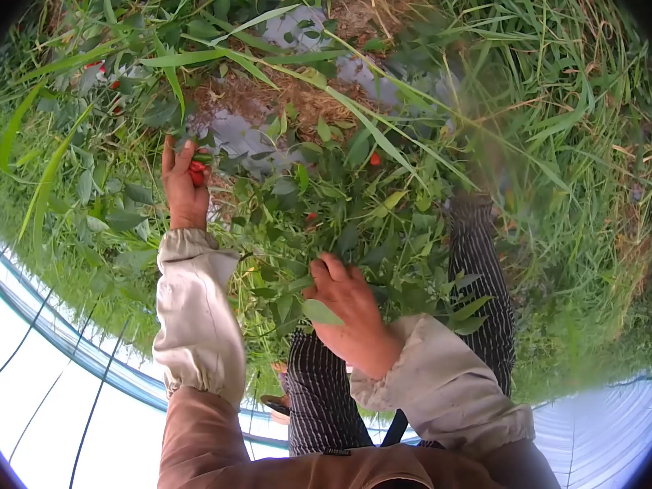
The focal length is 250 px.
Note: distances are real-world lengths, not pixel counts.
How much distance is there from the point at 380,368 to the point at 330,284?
4.69 inches

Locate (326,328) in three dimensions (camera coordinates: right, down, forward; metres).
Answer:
(0.001, 0.097, 0.279)

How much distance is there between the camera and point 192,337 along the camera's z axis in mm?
280

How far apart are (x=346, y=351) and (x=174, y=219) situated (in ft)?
1.00

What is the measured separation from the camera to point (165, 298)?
0.967 feet

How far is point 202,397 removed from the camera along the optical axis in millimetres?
211

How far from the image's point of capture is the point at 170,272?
285mm

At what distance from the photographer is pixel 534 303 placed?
603 mm

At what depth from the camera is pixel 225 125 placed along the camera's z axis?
53.5 centimetres

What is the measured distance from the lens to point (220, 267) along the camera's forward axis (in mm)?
346

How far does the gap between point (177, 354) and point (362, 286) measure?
24.9cm

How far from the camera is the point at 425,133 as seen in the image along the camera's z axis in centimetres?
43.1

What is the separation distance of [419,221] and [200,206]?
32.8cm

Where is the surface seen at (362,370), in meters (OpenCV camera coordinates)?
(0.042, 0.142, 0.256)

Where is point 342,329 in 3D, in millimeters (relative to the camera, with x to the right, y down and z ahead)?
(19, 96, 272)

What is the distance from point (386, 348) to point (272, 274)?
21.9cm

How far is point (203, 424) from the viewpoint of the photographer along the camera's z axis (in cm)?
17.4
